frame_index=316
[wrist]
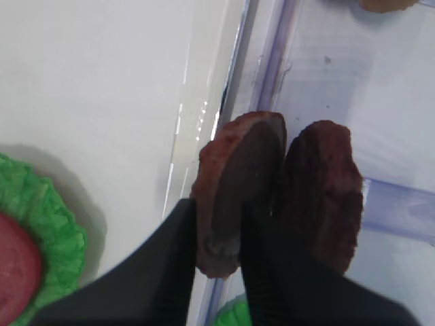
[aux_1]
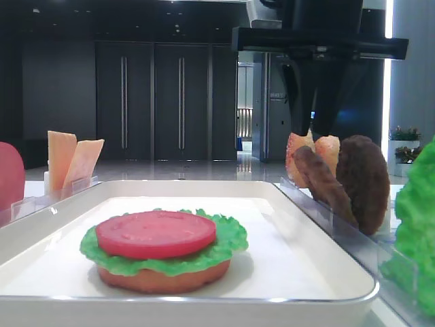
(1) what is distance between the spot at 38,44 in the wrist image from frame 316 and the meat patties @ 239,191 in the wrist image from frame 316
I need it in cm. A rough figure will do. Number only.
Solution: 16
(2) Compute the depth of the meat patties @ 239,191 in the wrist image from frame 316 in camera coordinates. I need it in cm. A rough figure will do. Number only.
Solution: 14
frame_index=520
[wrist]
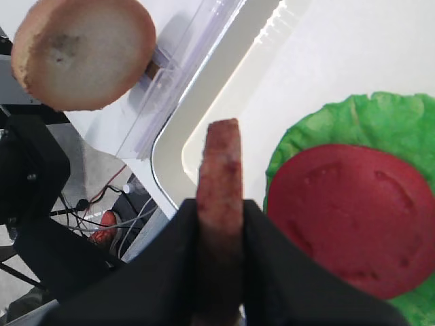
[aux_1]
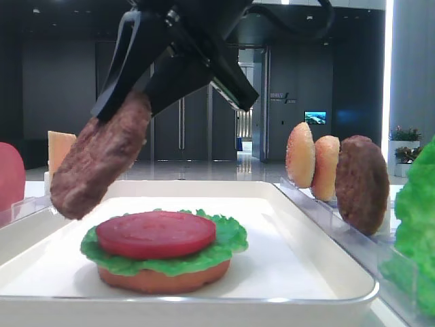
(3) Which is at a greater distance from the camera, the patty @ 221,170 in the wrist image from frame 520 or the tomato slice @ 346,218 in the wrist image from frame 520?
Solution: tomato slice
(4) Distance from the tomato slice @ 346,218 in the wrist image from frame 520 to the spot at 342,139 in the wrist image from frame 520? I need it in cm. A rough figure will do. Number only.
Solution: 4
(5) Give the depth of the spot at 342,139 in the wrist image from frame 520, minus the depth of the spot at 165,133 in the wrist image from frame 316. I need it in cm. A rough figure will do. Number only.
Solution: -4
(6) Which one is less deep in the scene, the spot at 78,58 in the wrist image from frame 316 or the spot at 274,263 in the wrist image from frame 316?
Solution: spot at 274,263 in the wrist image from frame 316
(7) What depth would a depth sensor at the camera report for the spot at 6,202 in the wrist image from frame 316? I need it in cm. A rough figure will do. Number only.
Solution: 20
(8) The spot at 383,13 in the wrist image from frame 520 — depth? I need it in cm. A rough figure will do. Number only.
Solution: 18
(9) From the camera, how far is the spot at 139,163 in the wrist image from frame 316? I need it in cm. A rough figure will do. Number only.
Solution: 22
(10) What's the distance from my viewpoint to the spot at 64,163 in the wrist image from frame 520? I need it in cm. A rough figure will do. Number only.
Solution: 37
